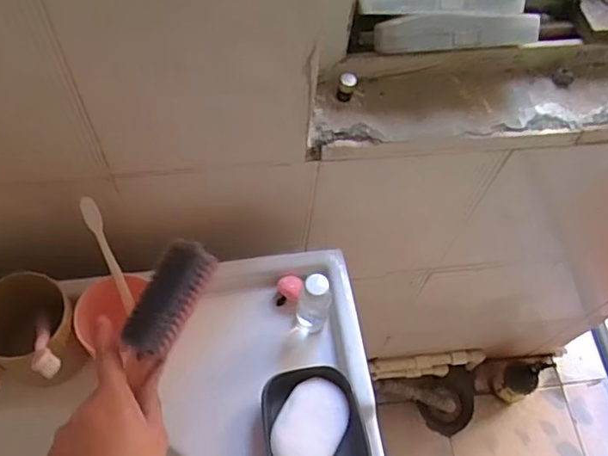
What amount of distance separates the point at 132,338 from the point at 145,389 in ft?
0.14

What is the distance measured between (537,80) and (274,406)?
424mm

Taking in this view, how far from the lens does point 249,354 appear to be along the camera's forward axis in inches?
22.19

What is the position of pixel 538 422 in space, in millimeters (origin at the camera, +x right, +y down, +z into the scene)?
(549, 456, 1312)

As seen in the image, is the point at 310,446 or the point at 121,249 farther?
the point at 121,249

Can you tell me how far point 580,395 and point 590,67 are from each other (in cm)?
101.1

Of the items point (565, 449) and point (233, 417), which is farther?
point (565, 449)

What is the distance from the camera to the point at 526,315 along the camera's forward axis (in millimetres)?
1334

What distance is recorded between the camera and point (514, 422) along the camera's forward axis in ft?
4.30

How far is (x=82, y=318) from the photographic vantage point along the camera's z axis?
1.613 feet

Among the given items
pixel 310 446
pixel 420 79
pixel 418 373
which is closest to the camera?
pixel 310 446

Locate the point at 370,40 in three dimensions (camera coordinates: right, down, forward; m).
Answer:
(0.063, -0.180, 0.533)

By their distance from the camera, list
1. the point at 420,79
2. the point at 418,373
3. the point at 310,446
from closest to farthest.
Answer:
the point at 310,446 → the point at 420,79 → the point at 418,373

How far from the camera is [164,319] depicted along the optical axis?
16.47 inches

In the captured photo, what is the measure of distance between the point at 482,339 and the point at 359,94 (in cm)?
92.7

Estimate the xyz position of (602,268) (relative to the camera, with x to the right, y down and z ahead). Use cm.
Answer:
(69.8, 9.6, 131.7)

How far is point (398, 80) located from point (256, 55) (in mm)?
145

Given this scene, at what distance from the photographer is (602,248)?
1.28m

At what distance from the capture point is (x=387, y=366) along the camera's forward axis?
124.0 cm

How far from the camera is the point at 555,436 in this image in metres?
1.30

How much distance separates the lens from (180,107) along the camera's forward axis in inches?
22.59

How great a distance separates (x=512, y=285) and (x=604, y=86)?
0.80m
